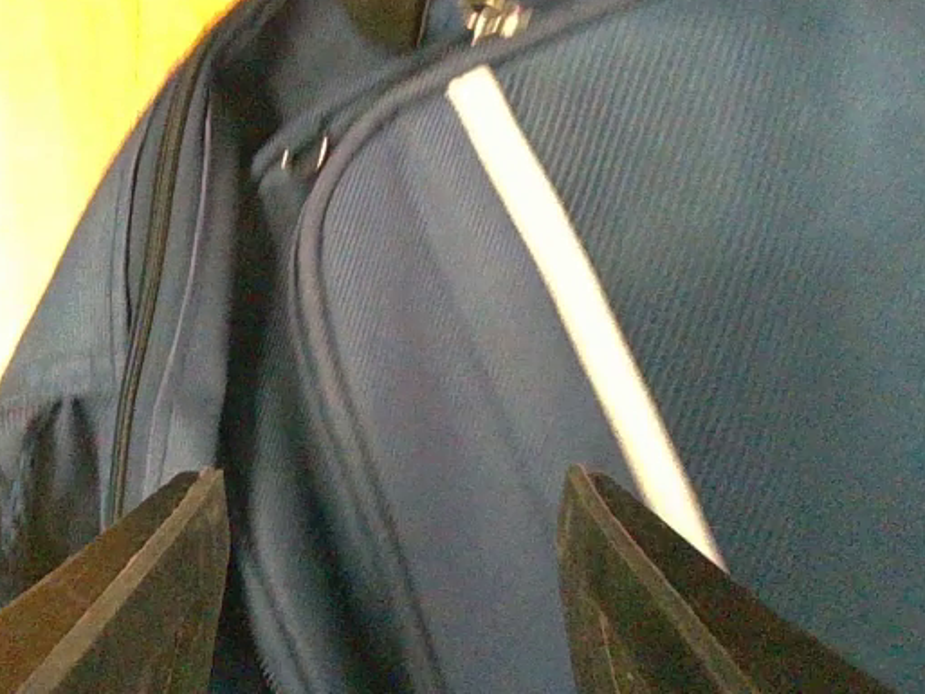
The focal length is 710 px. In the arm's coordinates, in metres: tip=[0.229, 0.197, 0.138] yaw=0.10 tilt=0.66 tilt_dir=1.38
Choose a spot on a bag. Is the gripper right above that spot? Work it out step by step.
Bag: at (626, 229)
Spot straight below the gripper: (334, 465)
Gap right in the picture ≈ 0.062 m
Gap up in the picture ≈ 0.051 m
Picture right, in the arm's axes = (cos(yaw), sin(yaw)) = (cos(0.10), sin(0.10)) = (0.995, 0.100)
Picture up, in the arm's axes = (-sin(yaw), cos(yaw)) = (-0.100, 0.995)
Move = gap right * picture right + gap up * picture up = 0.062 * (0.995, 0.100) + 0.051 * (-0.100, 0.995) = (0.057, 0.057) m
Goal = tip + move = (0.229, 0.197) + (0.057, 0.057) = (0.286, 0.254) m
Distance to move = sqrt(0.057^2 + 0.057^2) = 0.081 m
Lined up (within 0.02 m)? 0.081 >= 0.02, so no
